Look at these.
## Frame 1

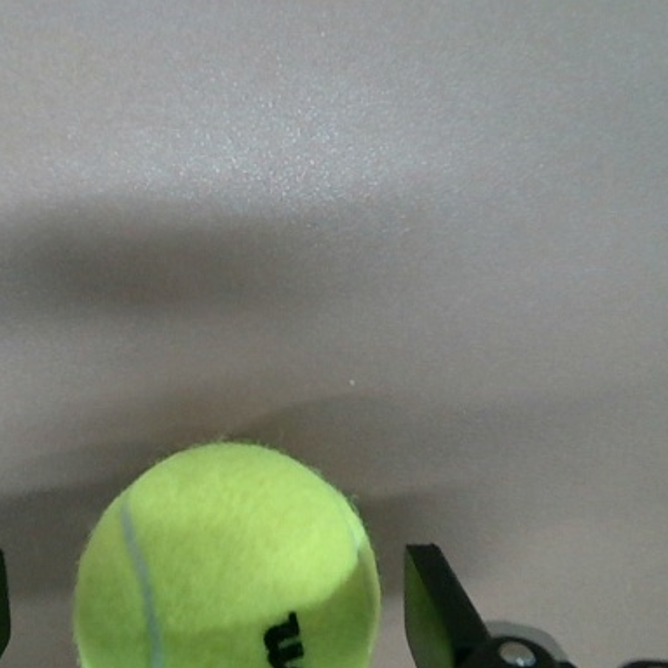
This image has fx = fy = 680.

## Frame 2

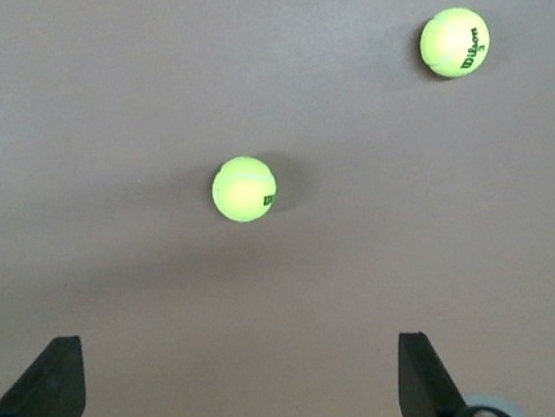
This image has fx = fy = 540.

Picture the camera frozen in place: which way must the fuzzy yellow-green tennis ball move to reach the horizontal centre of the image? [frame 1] right
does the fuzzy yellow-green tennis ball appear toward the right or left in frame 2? right
